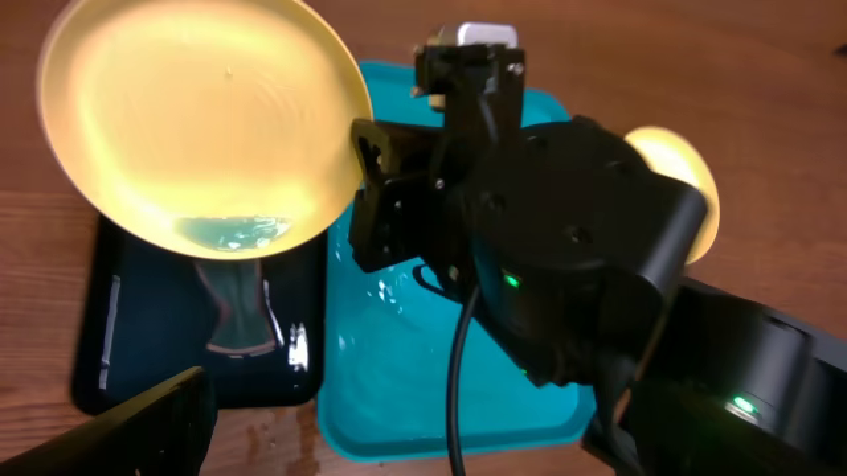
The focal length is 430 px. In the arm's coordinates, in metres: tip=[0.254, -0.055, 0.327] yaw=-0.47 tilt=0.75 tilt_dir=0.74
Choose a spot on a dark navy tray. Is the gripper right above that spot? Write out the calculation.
Dark navy tray: pixel (133, 345)
Where the gripper would land: (311, 353)
Gap right in the picture ≈ -0.148 m
Gap up in the picture ≈ 0.006 m
Picture right, in the arm's axes = (cos(yaw), sin(yaw)) = (cos(-0.47), sin(-0.47)) = (0.892, -0.453)
Picture up, in the arm's axes = (-sin(yaw), cos(yaw)) = (0.453, 0.892)
Move = gap right · picture right + gap up · picture up = -0.148 · (0.892, -0.453) + 0.006 · (0.453, 0.892) = (-0.129, 0.072) m
Goal = tip + move = (0.254, -0.055) + (-0.129, 0.072) = (0.125, 0.017) m
Length of the move = √((-0.129)² + 0.072²) = 0.148 m
Lined up (within 0.02 m)? 0.148 ≥ 0.02, so no
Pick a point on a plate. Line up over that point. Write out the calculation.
Plate: pixel (200, 119)
Where the gripper would land: (311, 353)
Gap right in the picture ≈ -0.089 m
Gap up in the picture ≈ 0.144 m
Picture right, in the arm's axes = (cos(yaw), sin(yaw)) = (cos(-0.47), sin(-0.47)) = (0.892, -0.453)
Picture up, in the arm's axes = (-sin(yaw), cos(yaw)) = (0.453, 0.892)
Move = gap right · picture right + gap up · picture up = -0.089 · (0.892, -0.453) + 0.144 · (0.453, 0.892) = (-0.014, 0.169) m
Goal = tip + move = (0.254, -0.055) + (-0.014, 0.169) = (0.240, 0.114) m
Length of the move = √((-0.014)² + 0.169²) = 0.170 m
Lined up to begin with (within 0.02 m)? 0.170 ≥ 0.02, so no
